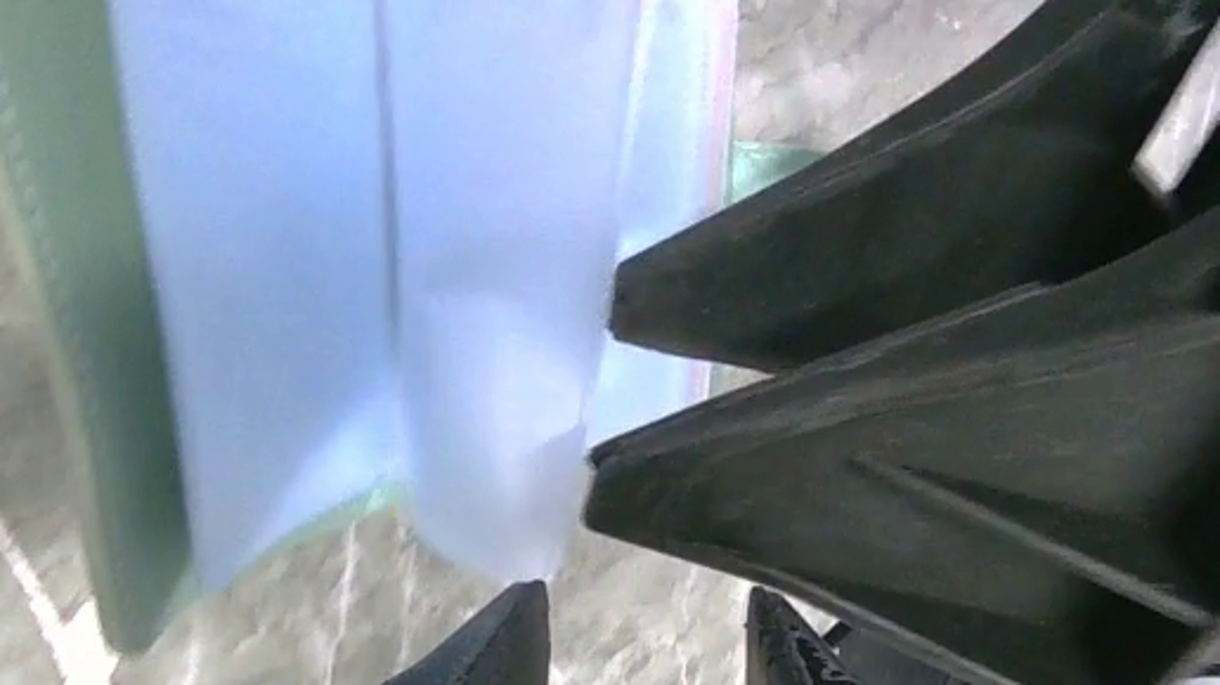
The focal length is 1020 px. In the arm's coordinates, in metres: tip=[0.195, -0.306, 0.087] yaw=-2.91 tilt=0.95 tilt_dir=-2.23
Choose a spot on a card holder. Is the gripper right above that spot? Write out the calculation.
Card holder: pixel (280, 268)
Where the gripper would land: (369, 481)
Offset right in the picture ≈ -0.016 m
Offset up in the picture ≈ 0.044 m
Picture right, in the arm's axes = (cos(yaw), sin(yaw)) = (cos(-2.91), sin(-2.91)) = (-0.973, -0.230)
Picture up, in the arm's axes = (-sin(yaw), cos(yaw)) = (0.230, -0.973)
Move = offset right × picture right + offset up × picture up = -0.016 × (-0.973, -0.230) + 0.044 × (0.230, -0.973) = (0.026, -0.039) m
Target = tip + move = (0.195, -0.306) + (0.026, -0.039) = (0.221, -0.345) m
Distance to move = √(0.026² + (-0.039)²) = 0.047 m
Lined up (within 0.02 m)? 0.047 ≥ 0.02, so no
